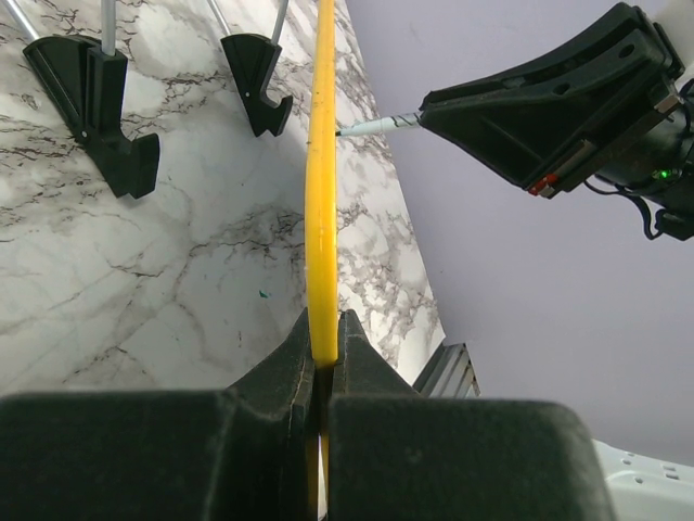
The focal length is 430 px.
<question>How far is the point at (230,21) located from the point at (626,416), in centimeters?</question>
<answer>70.2 cm</answer>
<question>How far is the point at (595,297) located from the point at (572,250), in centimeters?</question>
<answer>7.5 cm</answer>
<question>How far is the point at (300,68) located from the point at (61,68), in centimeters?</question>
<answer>28.2 cm</answer>
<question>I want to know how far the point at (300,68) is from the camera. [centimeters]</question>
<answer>42.7 cm</answer>
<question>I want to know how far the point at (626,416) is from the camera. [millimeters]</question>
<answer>609 mm</answer>
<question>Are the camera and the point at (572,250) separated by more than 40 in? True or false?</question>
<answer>False</answer>
